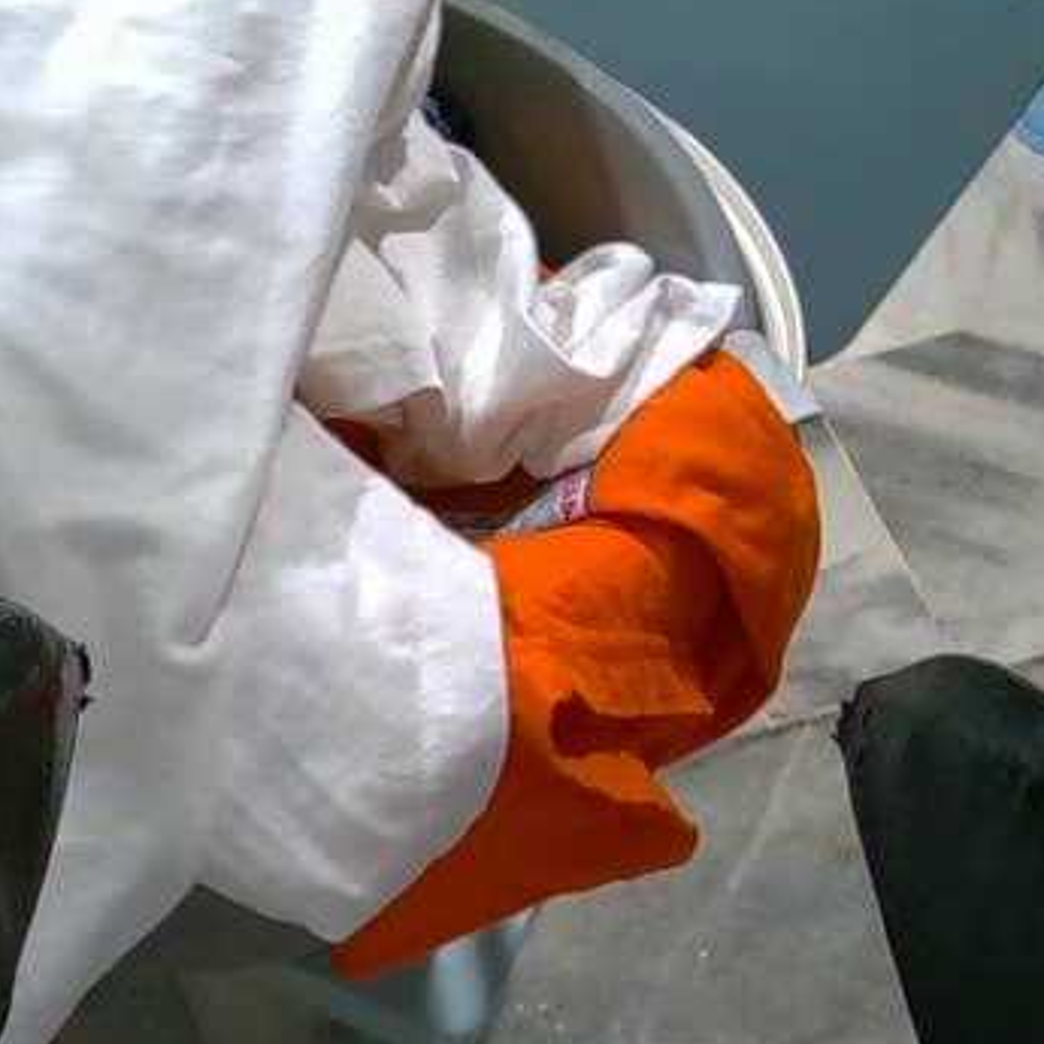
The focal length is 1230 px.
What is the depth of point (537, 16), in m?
0.468
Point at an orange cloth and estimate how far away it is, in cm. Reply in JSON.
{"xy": [636, 646], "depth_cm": 28.9}
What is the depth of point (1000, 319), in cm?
126.1
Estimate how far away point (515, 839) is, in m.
0.290
